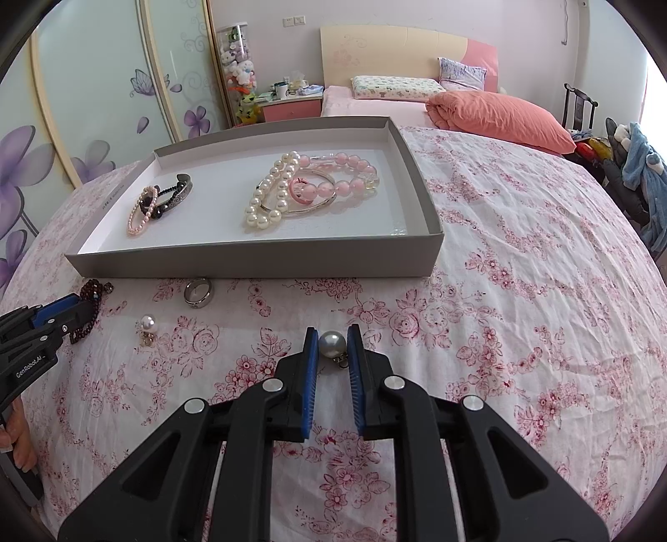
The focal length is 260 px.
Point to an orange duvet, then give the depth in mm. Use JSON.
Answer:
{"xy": [500, 116], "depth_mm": 776}

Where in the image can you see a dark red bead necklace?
(92, 289)

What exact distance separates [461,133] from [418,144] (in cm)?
10.7

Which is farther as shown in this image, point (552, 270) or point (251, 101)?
point (251, 101)

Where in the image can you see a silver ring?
[198,292]

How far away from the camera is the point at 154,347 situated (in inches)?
5.09

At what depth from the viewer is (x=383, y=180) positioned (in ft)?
0.723

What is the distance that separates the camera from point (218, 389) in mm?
115

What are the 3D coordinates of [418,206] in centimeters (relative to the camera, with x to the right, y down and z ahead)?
(5.9, -4.5, 16.8)

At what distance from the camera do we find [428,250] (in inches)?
5.16

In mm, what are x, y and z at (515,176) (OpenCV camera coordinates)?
(217, -112, 234)

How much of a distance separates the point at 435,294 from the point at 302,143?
0.761ft

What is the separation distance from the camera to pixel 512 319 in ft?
0.416

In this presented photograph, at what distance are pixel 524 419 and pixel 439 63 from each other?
7.634 ft

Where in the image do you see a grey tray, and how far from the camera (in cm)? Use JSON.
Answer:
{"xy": [258, 264], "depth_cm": 14.4}

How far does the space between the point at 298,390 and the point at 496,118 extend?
120.5 centimetres

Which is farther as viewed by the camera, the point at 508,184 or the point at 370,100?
the point at 370,100

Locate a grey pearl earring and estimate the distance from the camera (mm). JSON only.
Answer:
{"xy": [332, 344], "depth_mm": 118}

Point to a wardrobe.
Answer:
(83, 83)

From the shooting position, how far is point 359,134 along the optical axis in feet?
0.880

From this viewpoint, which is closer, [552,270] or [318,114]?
[552,270]

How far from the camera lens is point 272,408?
67 mm

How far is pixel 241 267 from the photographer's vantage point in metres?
0.147
